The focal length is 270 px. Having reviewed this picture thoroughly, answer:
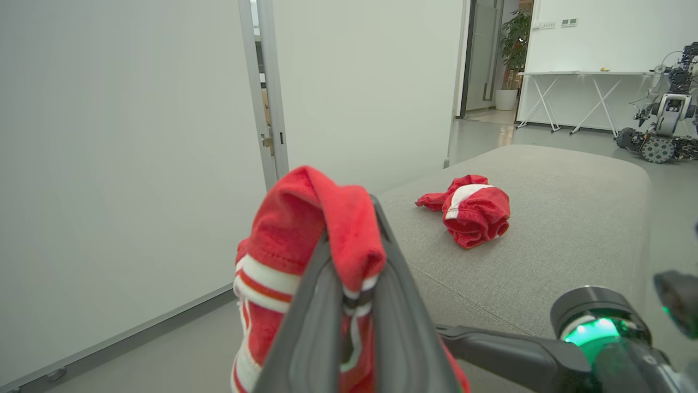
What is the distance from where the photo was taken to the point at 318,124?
846 millimetres

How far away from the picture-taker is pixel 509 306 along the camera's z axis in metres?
0.362

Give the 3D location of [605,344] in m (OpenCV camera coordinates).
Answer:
(0.118, 0.072, 0.116)

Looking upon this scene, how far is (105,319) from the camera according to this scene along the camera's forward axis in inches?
23.48

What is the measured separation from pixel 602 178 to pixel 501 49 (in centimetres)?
492.3

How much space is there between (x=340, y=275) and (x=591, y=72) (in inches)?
150.68

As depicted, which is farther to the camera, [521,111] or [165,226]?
[521,111]

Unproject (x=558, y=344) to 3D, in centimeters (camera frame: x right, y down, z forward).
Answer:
(9.5, 7.1, 11.6)

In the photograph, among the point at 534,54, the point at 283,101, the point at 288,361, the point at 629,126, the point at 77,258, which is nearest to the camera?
the point at 288,361

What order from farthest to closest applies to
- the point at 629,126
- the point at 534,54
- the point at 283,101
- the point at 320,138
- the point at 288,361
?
the point at 534,54, the point at 629,126, the point at 320,138, the point at 283,101, the point at 288,361

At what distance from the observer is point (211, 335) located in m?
0.702

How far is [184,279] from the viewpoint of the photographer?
0.697m

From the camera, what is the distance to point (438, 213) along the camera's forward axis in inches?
22.10

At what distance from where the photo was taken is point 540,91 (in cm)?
329.2

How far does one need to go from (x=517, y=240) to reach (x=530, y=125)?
3.987 meters

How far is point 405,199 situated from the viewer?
0.640 metres

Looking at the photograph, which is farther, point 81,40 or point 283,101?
point 283,101

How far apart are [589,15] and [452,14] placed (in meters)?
2.662

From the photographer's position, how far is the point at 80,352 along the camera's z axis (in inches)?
22.68

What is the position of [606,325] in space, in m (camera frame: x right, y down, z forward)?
(0.124, 0.066, 0.121)

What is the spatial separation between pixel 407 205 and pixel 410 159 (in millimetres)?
640

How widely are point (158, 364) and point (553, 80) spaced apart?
4.192m

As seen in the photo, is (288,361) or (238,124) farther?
(238,124)
